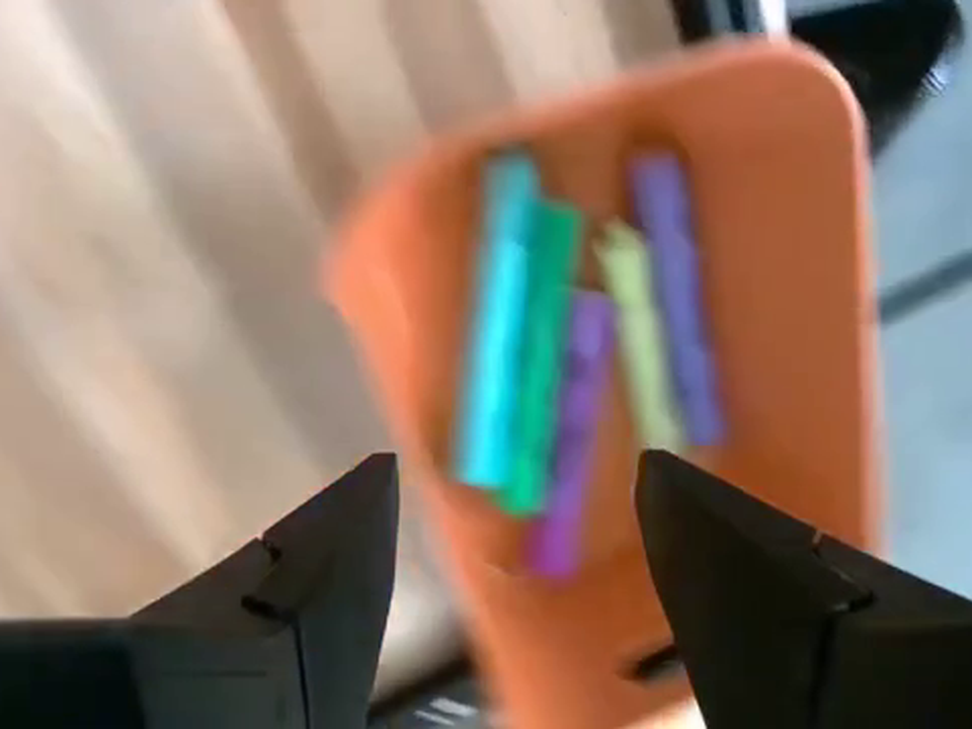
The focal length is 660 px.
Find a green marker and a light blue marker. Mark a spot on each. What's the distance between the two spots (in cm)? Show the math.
Green marker: at (557, 229), depth ≈ 22.4 cm
Light blue marker: at (484, 448), depth ≈ 23.7 cm
Offset across the image ≈ 8.0 cm
Depth offset = 23.7 - 22.4 = 1.3 cm
Distance = sqrt(offset across the image^2 + depth offset^2) = sqrt(8.0^2 + 1.3^2) = 8.1 cm
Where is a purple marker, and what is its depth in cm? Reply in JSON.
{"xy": [557, 539], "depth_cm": 27.0}
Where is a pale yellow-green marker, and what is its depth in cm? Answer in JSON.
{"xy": [620, 252], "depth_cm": 23.2}
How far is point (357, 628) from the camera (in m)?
0.080
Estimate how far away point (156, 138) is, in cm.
20.0
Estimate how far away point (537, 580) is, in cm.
27.6
